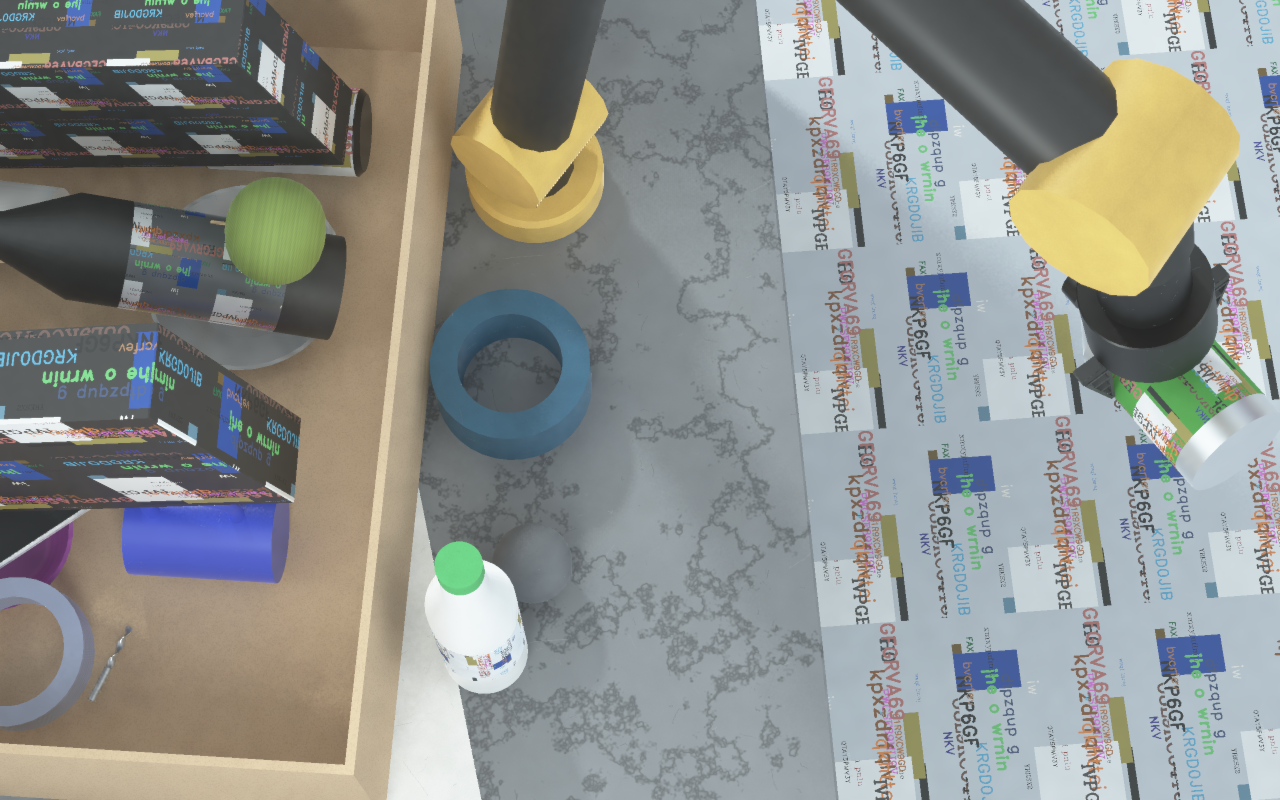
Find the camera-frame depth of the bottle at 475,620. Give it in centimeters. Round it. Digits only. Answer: 148
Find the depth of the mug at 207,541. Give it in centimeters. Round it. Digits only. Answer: 160
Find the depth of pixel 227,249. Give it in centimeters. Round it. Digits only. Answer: 158
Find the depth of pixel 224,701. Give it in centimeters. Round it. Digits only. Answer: 163
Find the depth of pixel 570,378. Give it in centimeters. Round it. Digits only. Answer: 166
